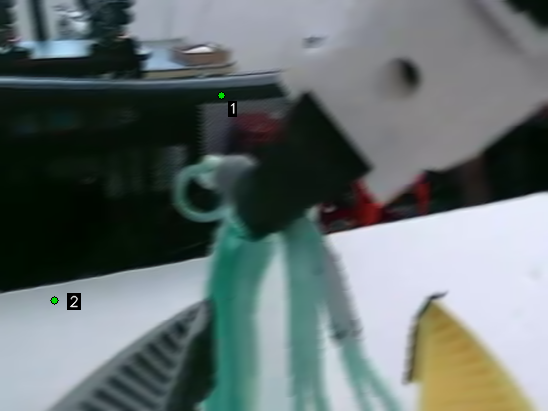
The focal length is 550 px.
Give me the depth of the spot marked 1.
64.8cm
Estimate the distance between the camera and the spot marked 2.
54.5cm
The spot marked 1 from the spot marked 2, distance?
29.5cm
